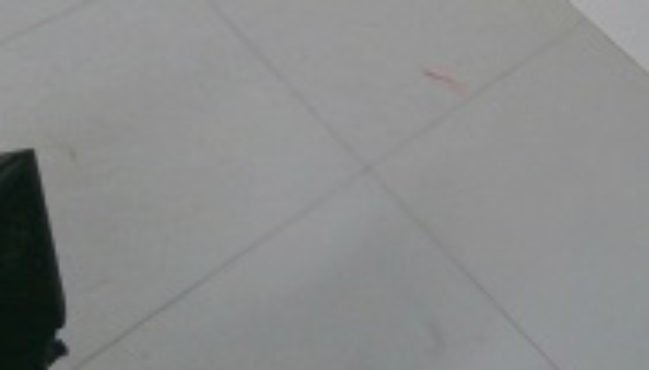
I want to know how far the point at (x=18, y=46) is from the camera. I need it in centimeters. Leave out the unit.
21.9
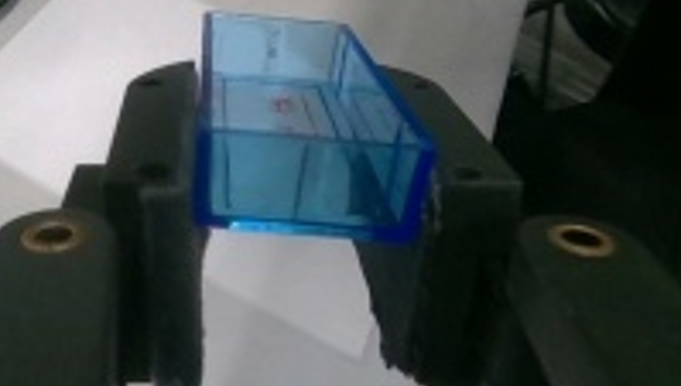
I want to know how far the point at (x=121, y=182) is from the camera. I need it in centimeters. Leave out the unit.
8.2
